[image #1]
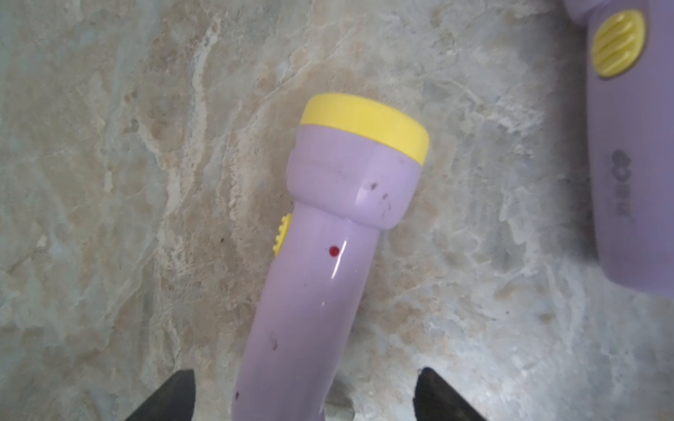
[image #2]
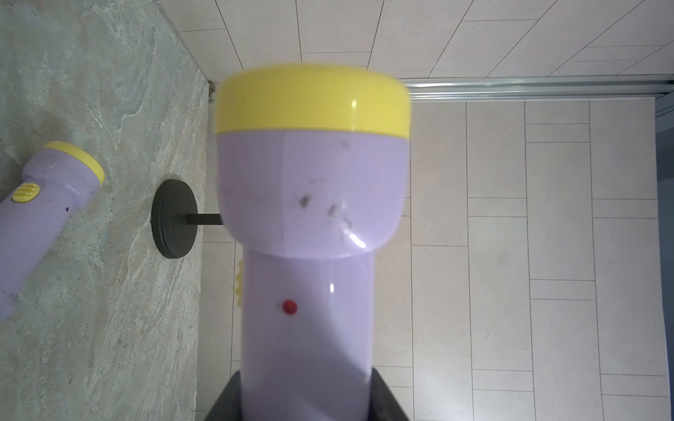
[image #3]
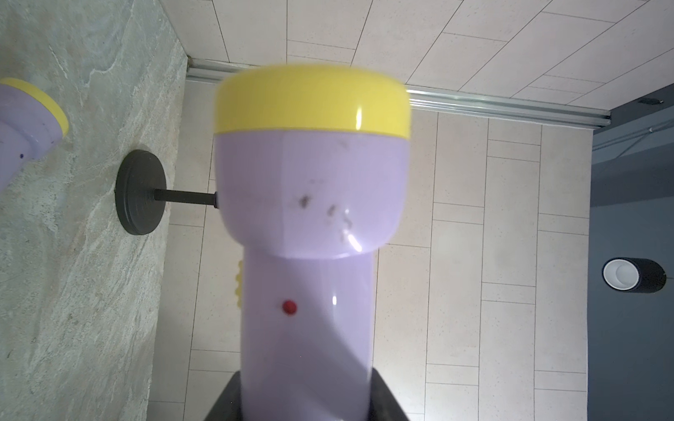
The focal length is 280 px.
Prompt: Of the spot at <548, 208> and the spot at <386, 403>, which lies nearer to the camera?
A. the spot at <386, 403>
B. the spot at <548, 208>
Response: A

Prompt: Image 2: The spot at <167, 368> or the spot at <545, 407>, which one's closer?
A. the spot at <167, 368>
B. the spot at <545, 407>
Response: A

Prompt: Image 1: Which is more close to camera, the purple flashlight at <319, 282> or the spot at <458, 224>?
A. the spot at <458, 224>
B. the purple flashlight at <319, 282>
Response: B

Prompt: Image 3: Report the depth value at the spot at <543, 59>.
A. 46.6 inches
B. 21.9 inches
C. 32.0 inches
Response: B

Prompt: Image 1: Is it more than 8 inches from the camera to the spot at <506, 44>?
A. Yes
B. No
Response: B

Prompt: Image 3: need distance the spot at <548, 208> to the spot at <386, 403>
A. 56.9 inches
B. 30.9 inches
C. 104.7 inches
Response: B

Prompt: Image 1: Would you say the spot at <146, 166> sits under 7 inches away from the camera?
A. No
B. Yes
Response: B

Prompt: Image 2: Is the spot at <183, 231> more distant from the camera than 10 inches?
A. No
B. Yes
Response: B

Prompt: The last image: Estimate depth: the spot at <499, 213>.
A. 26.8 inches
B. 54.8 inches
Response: A

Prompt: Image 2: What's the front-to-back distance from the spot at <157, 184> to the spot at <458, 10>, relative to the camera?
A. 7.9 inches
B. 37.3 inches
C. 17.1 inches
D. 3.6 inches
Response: D

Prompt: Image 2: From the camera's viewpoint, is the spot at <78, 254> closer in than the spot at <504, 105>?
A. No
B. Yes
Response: B

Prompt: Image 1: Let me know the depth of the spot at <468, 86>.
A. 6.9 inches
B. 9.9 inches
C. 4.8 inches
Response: C

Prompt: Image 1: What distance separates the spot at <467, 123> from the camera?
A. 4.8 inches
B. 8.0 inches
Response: A

